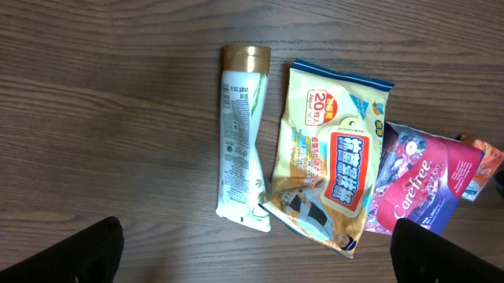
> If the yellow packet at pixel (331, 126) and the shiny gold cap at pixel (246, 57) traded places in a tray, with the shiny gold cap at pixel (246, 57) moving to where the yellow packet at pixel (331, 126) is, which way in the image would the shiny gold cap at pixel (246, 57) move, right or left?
right
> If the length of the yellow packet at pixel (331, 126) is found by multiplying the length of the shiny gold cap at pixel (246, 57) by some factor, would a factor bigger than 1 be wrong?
no
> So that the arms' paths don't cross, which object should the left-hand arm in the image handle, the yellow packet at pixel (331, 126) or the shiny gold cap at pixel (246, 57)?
the shiny gold cap
